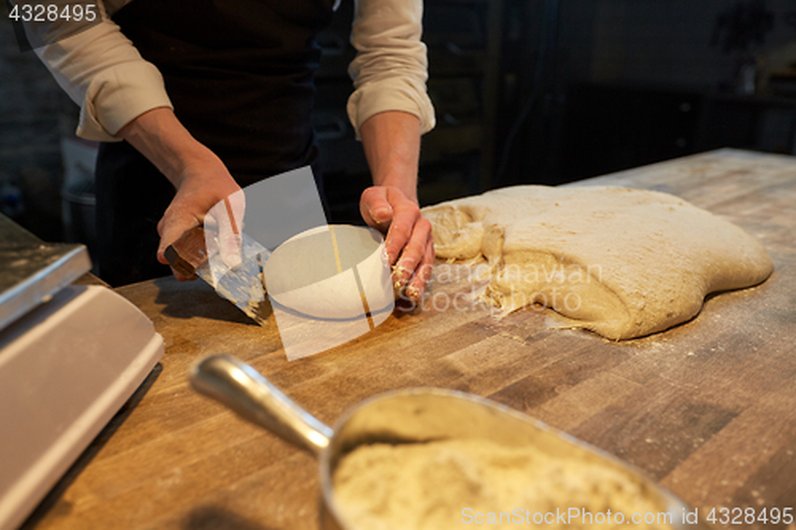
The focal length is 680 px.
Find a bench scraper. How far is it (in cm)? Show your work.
Pixel: (220, 272)
Edges: (175, 241), (269, 303)
Size in pixels = √((269 − 175)² + (303 − 241)²) = 113 px
Actual size ≈ 14.0 cm
Distance = focal length × actual size ÷ size in pixels = 680 × 14.0 ÷ 113 = 84.2 cm
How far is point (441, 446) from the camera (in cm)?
55.7
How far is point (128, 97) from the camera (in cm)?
90.2
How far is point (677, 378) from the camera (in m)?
0.773
